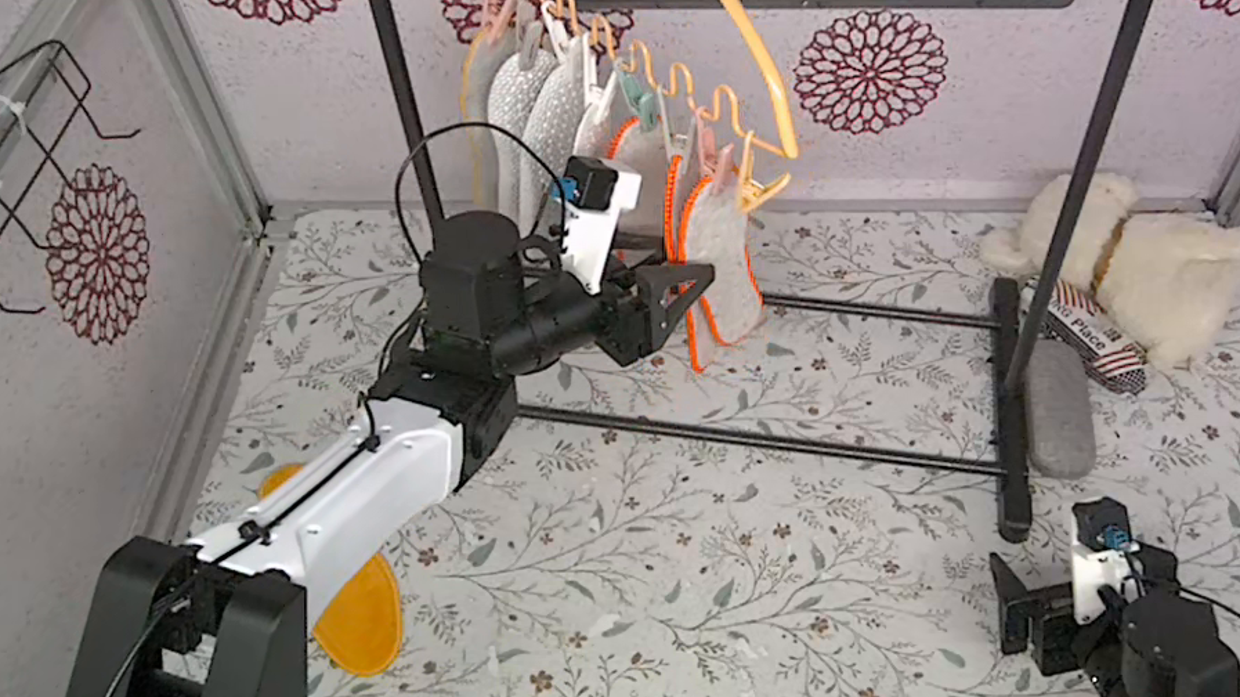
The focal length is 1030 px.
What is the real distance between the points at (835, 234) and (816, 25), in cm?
24.8
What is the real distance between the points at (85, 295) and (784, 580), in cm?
69.7
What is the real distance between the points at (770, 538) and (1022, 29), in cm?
60.5
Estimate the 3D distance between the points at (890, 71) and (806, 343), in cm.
31.9
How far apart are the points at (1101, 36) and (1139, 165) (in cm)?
20.6
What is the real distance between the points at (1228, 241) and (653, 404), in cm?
61.6
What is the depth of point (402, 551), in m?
0.957
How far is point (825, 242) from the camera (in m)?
1.208
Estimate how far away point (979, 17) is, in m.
1.100
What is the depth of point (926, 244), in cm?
120.9
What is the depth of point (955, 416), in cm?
105.5
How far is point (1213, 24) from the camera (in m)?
1.096
